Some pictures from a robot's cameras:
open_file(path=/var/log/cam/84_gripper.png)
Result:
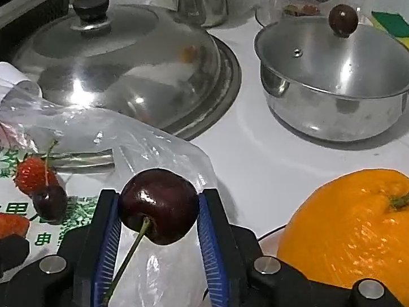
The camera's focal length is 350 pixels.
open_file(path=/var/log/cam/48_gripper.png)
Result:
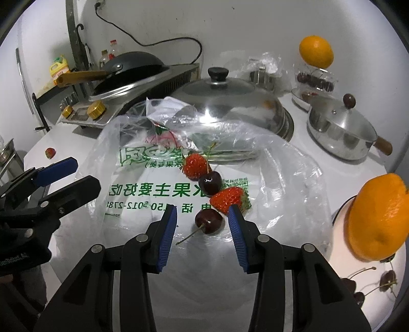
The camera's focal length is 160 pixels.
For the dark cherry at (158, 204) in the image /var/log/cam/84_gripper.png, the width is 0.026 m.
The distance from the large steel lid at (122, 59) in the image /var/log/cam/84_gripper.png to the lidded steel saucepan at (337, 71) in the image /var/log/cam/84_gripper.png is 0.217 m.
